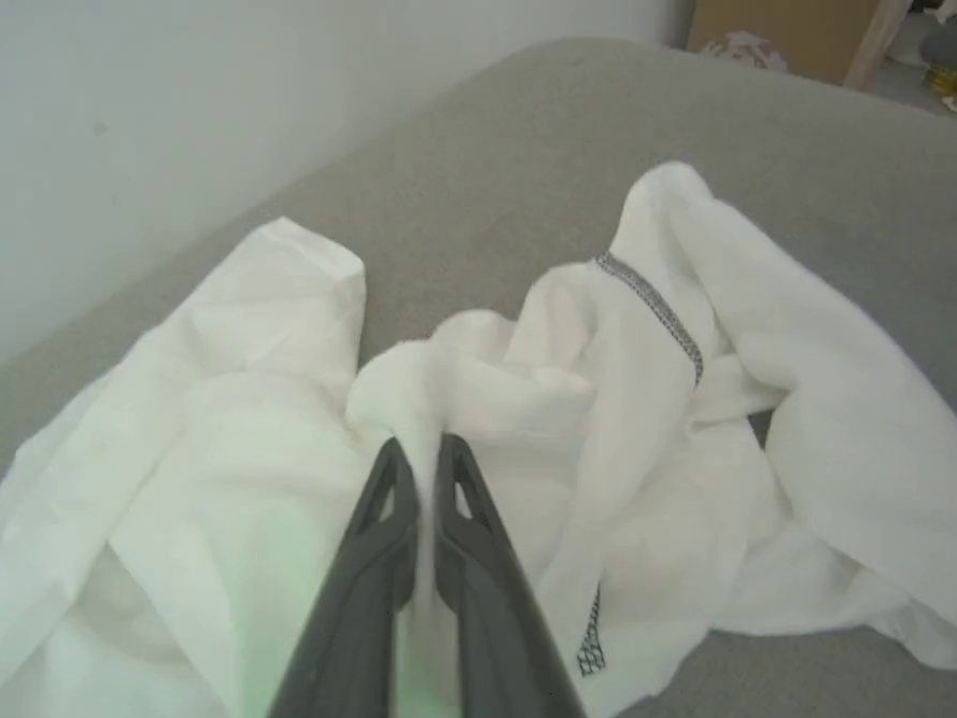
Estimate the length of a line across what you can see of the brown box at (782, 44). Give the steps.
Physical size ≈ 29.2 cm
Endpoints: (688, 44), (888, 44)
Size in the image = 888 − 688 = 200 px
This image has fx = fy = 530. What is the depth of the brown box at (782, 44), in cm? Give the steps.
Distance = focal length × physical size ÷ size in the image = 530 × 29.2 ÷ 200 = 77.4 cm
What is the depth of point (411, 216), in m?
0.295
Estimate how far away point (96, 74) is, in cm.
36.2
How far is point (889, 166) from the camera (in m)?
0.292
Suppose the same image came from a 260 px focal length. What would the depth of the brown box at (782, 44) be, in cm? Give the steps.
Distance = focal length × physical size ÷ size in the image = 260 × 29.2 ÷ 200 = 38.0 cm
